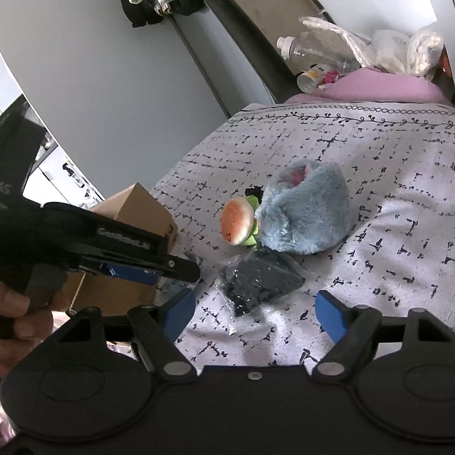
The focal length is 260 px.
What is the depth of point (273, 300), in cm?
22.0
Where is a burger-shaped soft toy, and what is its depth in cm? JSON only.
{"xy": [238, 223], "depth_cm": 25.4}
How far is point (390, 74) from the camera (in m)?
0.407
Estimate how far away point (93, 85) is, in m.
1.016
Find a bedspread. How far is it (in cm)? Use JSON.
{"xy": [436, 179], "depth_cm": 22.0}
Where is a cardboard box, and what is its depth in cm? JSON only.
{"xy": [133, 206], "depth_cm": 31.3}
